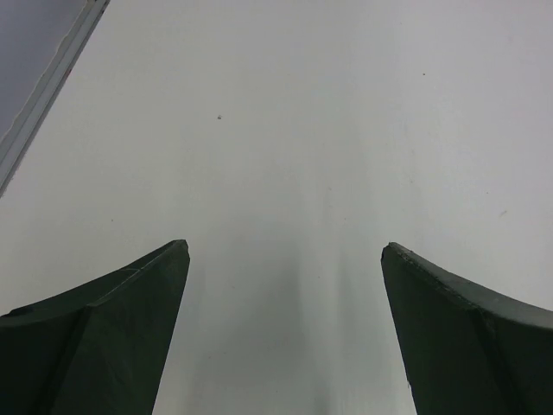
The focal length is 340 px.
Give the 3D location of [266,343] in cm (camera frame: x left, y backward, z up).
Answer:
(0.8, -19.9, -8.0)

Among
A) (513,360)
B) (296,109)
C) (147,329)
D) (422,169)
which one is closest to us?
(513,360)

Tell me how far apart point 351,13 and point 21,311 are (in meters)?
0.398

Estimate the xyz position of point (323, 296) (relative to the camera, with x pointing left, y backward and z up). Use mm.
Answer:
(-27, -213, -56)

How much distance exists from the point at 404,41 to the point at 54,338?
38.2 cm

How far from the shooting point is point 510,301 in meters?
0.082

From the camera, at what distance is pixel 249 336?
7.88 inches

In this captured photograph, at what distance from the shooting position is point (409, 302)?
116 mm

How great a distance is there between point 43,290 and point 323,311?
0.176 m

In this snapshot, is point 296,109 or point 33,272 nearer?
point 33,272

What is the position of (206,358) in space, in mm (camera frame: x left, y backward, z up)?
(43, -194, -87)

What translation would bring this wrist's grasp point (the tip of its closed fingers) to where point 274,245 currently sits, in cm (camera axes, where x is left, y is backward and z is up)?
(0.5, -8.0, -0.6)

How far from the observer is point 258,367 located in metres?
0.192

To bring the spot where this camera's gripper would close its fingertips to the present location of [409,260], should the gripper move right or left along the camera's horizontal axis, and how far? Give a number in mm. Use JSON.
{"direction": "right", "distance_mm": 44}

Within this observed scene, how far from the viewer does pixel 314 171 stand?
0.853ft

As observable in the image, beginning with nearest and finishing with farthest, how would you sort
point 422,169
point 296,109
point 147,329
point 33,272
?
1. point 147,329
2. point 33,272
3. point 422,169
4. point 296,109

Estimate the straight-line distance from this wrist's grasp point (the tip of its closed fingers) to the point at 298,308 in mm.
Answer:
75

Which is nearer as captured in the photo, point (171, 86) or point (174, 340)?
point (174, 340)

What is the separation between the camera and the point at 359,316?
0.208m

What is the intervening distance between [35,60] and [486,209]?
45.8 centimetres

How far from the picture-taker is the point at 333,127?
0.283 metres

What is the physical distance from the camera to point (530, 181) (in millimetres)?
262

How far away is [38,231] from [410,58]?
35.2 centimetres

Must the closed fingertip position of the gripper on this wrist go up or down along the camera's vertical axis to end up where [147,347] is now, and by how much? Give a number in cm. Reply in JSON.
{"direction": "down", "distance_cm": 2.6}

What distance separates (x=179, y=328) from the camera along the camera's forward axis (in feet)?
0.661

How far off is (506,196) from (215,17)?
325 mm

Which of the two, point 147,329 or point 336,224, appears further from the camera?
point 336,224
